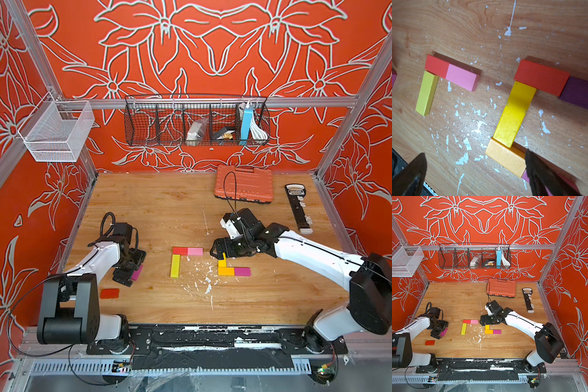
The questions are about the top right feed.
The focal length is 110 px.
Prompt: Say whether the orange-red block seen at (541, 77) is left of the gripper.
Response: No.

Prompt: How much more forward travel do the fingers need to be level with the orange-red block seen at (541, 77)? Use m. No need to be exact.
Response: 0.08 meters.

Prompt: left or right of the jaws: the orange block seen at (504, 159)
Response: Right.

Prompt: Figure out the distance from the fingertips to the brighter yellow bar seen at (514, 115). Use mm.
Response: 88 millimeters.

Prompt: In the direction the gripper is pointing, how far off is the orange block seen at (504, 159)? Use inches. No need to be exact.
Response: 2 inches.

